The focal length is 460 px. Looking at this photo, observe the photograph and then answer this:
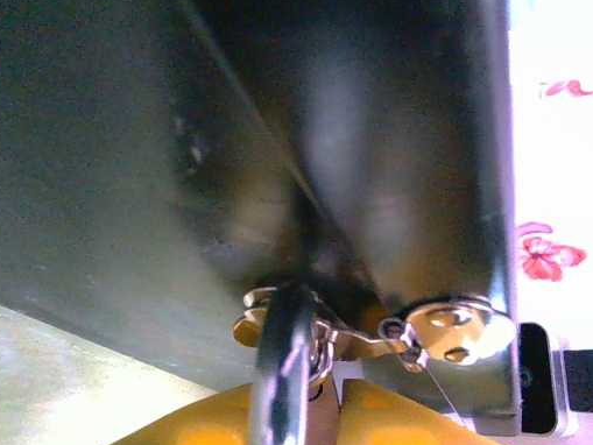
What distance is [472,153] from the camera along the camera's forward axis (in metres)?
0.04

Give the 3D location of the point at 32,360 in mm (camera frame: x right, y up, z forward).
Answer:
(-54, -28, 92)

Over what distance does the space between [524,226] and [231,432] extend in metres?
0.65

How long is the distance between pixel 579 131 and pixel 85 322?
2.359ft

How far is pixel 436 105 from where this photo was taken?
0.04m

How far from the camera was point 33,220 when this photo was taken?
61mm

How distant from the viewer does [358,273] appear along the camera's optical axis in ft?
0.21

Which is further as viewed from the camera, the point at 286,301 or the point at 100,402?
the point at 100,402

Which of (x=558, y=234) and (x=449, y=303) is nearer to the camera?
(x=449, y=303)

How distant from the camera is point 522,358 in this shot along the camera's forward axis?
17.8 centimetres

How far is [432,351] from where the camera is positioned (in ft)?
0.26

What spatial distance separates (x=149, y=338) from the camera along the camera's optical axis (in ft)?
0.33

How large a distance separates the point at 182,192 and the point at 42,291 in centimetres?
4.6

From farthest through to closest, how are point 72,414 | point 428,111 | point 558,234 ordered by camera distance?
point 558,234 → point 72,414 → point 428,111

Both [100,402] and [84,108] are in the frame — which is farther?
[100,402]

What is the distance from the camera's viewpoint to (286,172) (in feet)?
0.16

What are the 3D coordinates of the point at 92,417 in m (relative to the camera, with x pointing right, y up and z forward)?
(-0.047, -0.045, 0.103)

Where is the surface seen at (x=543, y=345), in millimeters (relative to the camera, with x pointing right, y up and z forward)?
(96, -48, 174)

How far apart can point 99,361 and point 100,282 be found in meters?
0.04

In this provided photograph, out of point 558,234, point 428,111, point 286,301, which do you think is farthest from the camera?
point 558,234

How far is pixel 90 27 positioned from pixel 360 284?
47 mm

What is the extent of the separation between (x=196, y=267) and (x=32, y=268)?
0.093 feet

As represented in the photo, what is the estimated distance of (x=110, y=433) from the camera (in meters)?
0.11
